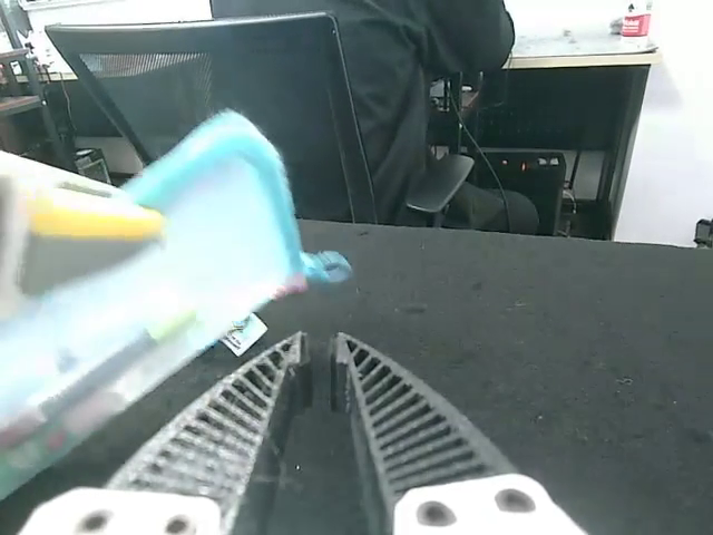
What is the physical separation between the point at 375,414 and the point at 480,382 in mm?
185

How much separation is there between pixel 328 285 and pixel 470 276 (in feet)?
0.33

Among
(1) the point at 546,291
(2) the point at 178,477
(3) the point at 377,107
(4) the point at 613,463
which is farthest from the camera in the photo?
(3) the point at 377,107

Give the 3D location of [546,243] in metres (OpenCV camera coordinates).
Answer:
(0.144, -0.015, 0.371)

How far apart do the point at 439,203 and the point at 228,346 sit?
1.345ft

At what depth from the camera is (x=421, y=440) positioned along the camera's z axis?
9.3 cm

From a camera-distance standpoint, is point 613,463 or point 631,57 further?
point 631,57

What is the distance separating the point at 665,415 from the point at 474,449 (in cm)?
20.4

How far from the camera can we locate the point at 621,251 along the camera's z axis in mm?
353

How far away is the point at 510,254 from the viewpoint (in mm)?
365

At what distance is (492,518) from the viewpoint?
7.5 cm

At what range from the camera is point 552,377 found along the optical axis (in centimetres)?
26.8

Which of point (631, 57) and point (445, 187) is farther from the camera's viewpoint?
point (631, 57)

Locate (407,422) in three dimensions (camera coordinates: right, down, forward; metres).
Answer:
(0.011, 0.031, 0.097)

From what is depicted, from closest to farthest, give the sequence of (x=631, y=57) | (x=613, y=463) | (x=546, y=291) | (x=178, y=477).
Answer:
(x=178, y=477)
(x=613, y=463)
(x=546, y=291)
(x=631, y=57)

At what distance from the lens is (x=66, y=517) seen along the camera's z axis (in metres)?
0.07

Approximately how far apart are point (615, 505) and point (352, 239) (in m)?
0.26

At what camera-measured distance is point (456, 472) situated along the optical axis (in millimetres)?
85

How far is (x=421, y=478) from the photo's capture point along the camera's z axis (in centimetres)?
8.5

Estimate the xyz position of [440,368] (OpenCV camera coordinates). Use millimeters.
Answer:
(51, 58, 282)

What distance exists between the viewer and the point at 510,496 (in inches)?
3.11

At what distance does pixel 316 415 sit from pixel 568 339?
0.15 meters

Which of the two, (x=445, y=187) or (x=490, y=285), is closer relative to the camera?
(x=490, y=285)
